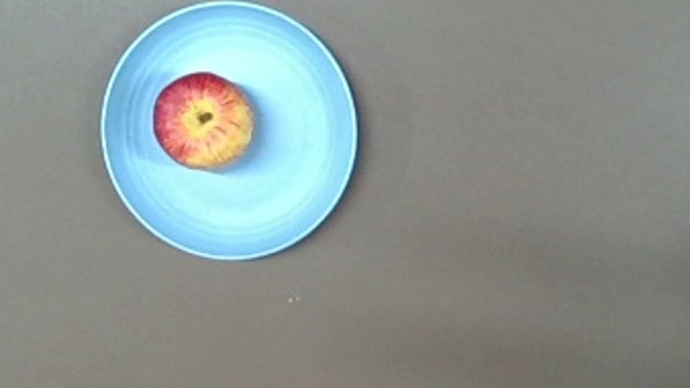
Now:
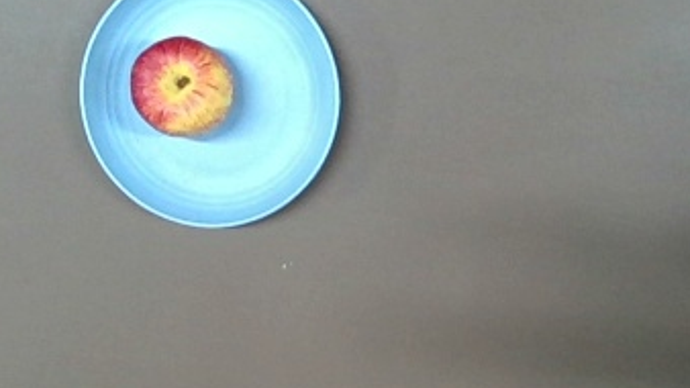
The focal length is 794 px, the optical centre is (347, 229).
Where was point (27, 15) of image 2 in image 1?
[54, 40]
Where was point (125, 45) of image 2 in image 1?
[149, 77]
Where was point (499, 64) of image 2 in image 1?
[513, 116]
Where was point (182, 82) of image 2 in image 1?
[205, 118]
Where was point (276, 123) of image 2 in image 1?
[293, 161]
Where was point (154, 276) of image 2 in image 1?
[162, 302]
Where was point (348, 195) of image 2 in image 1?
[358, 234]
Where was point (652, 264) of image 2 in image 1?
[649, 319]
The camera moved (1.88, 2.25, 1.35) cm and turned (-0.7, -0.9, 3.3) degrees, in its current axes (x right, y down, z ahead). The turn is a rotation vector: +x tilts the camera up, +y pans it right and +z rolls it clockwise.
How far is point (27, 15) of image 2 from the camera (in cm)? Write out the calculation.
Same point in image 1: (54, 40)
Lens distortion: small
Corrected for the turn = (54, 40) rotated by (0.7, 0.9, -3.3) degrees = (57, 48)
Parallax in y = 48 − 15 = 33 px
Pixels from centre = 48 − 229 = -181 px
Depth = (focal length × move down − pixels from centre × move ahead) ÷ parallax = (794 × 2.25 − (-181) × 1.35) ÷ 33 = (1786.5 − (-244.35)) ÷ 33 = 2030.85 ÷ 33 = 61.5 cm
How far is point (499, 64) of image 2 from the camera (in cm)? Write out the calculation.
Same point in image 1: (513, 116)
Lens distortion: small
Corrected for the turn = (513, 116) rotated by (0.7, 0.9, -3.3) degrees = (519, 96)
Parallax in y = 96 − 64 = 32 px
Pixels from centre = 96 − 229 = -133 px
Depth = (focal length × move down − pixels from centre × move ahead) ÷ parallax = (794 × 2.25 − (-133) × 1.35) ÷ 32 = (1786.5 − (-179.55)) ÷ 32 = 1966.05 ÷ 32 = 61.4 cm
